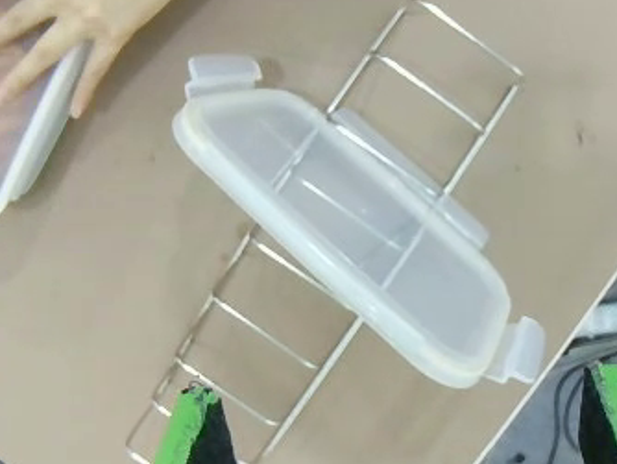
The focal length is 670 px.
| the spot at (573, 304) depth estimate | 0.427 meters |
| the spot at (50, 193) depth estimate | 0.473 meters |
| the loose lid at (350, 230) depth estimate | 0.316 meters |
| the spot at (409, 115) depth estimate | 0.424 meters |
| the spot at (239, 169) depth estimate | 0.295 meters |
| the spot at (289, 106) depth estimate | 0.406 meters |
